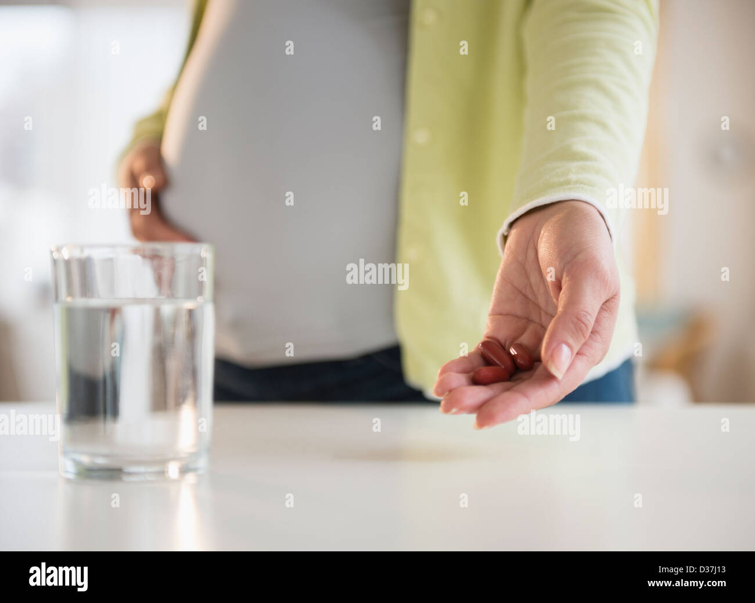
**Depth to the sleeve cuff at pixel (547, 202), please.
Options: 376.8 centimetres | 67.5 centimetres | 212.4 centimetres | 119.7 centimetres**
67.5 centimetres

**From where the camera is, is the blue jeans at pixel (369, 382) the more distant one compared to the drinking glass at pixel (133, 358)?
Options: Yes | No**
Yes

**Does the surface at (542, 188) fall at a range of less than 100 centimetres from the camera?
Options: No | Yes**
Yes

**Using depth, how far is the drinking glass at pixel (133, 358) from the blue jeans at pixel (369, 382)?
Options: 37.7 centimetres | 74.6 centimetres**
37.7 centimetres

